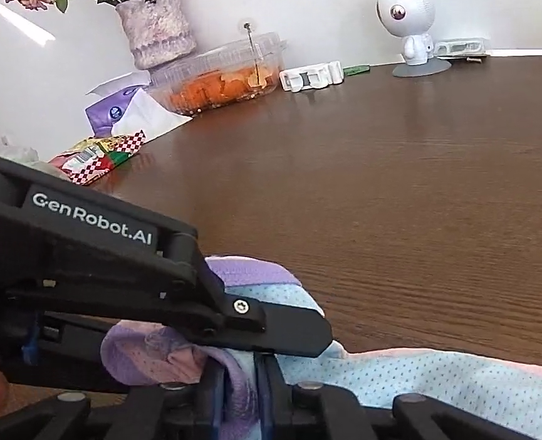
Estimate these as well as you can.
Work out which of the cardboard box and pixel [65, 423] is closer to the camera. no cardboard box in this image
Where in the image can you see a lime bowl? not in frame
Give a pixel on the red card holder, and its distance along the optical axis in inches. not visible
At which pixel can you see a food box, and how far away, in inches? [220, 78], 29.4 inches
